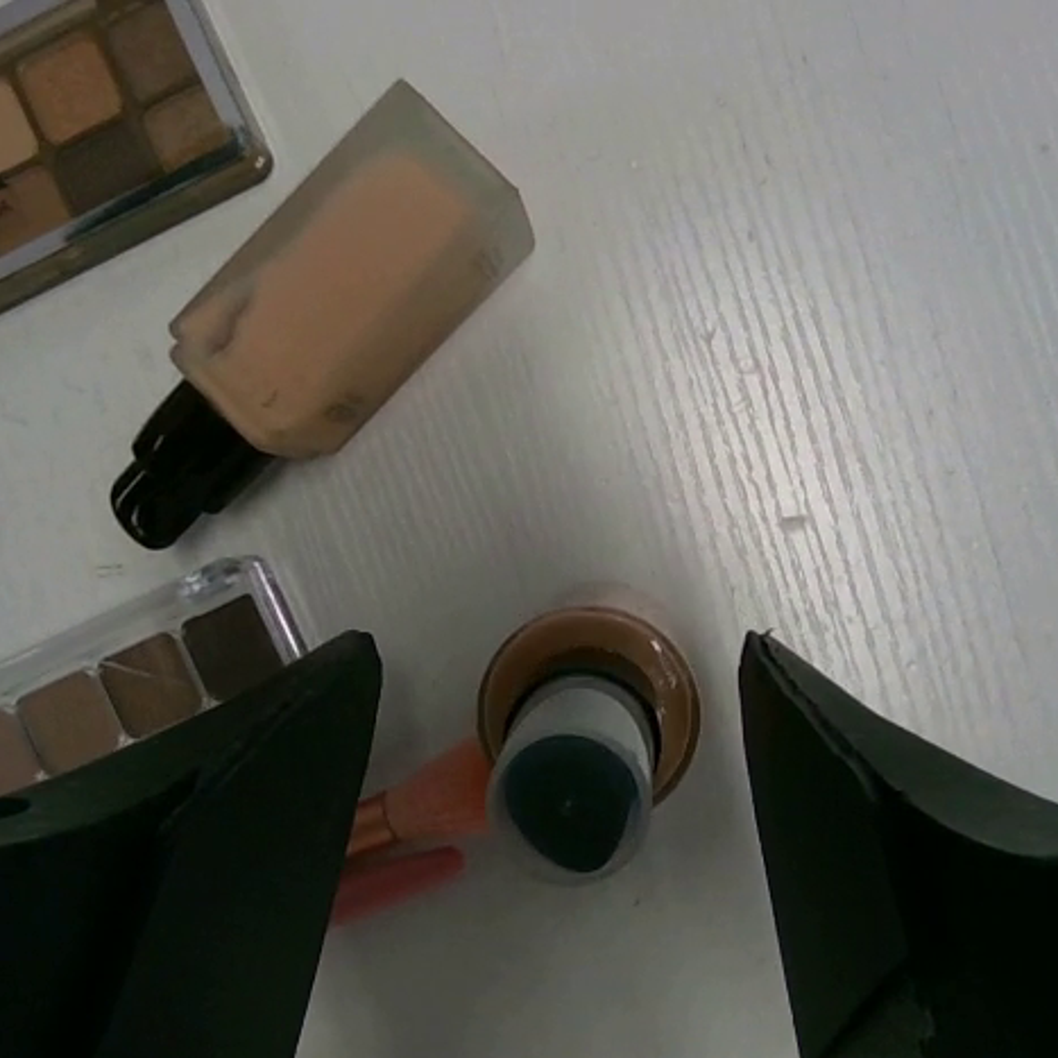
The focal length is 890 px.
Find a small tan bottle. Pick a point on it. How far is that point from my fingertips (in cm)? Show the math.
Where the fingertips would meet: at (556, 656), depth ≈ 14.9 cm
Small tan bottle: at (404, 227), depth ≈ 16.3 cm
Forward = object depth − fingertip depth = 16.3 − 14.9 = 1.4 cm
Right of the fingertips ≈ -2.9 cm
Down from the fingertips ≈ -7.7 cm
Total distance = √(forward² + right² + down²) = √(1.4² + (-2.9)² + (-7.7)²) = 8.3 cm
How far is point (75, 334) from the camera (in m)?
0.196
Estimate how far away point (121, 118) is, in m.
0.190
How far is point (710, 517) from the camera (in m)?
0.191
